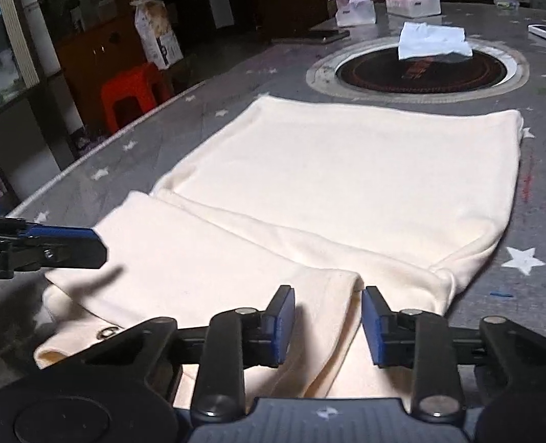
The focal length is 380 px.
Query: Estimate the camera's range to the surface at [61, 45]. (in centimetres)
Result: 169.5 centimetres
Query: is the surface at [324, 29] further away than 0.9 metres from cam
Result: no
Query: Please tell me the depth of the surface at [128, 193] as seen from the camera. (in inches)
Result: 13.7 inches
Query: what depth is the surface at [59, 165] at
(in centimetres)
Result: 181.7 centimetres
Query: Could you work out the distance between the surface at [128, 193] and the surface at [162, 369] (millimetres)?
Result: 303 millimetres
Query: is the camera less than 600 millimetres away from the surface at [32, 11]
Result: no
